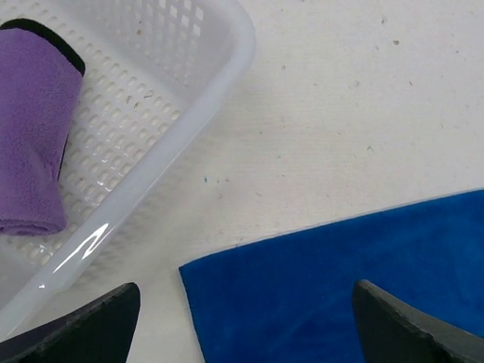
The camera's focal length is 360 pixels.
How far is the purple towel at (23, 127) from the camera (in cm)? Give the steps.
Physical size ≈ 14.8 cm
Edge pixels: (23, 20), (23, 235)
Size in pixels = 235 - 20 = 215 px
Distance = focal length × physical size / size in pixels = 360 × 14.8 / 215 = 24.8 cm
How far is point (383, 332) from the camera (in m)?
0.113
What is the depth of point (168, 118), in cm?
31.2
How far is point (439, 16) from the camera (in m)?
0.391
